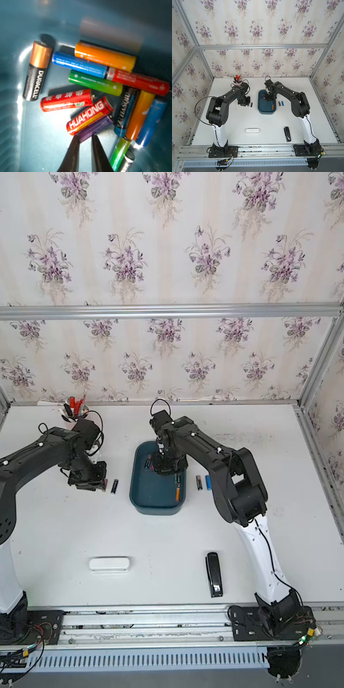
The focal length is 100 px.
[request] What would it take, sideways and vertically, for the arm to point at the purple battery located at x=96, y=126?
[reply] right: 0.4 in and up: 0.8 in
